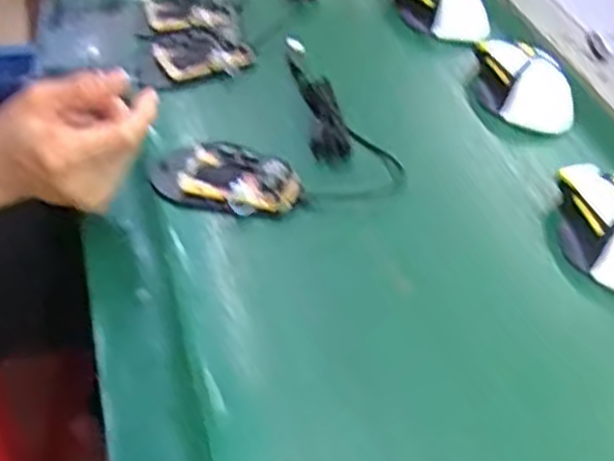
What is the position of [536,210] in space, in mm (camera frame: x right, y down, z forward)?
(168, -14, 585)

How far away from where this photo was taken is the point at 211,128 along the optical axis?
69.8 centimetres

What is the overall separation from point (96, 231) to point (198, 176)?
8.8 cm

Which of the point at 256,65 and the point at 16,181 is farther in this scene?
the point at 256,65

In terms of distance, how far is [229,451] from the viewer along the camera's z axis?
0.441 m

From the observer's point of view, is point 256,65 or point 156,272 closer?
point 156,272

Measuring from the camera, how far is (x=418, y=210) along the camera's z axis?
58.1cm

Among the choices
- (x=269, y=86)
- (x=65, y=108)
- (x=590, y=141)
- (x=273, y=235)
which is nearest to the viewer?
(x=65, y=108)

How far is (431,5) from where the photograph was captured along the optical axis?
2.520ft

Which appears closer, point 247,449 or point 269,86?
point 247,449

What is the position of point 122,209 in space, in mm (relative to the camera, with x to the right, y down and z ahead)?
(-125, -14, 551)

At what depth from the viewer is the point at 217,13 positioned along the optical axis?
29.40 inches

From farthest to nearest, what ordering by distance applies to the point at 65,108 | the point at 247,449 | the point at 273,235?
the point at 273,235, the point at 65,108, the point at 247,449

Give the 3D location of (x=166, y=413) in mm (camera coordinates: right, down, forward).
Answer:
(-77, 100, 444)

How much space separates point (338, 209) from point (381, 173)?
53mm

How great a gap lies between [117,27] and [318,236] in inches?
11.79

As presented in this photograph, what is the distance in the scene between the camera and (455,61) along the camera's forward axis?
74.0cm

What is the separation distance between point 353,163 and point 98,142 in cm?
20.1

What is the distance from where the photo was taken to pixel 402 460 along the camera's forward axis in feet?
1.501

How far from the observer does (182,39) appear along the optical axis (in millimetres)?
701

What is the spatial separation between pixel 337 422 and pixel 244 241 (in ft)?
0.469

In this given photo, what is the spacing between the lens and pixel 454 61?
2.425 ft

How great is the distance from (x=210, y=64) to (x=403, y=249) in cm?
24.4
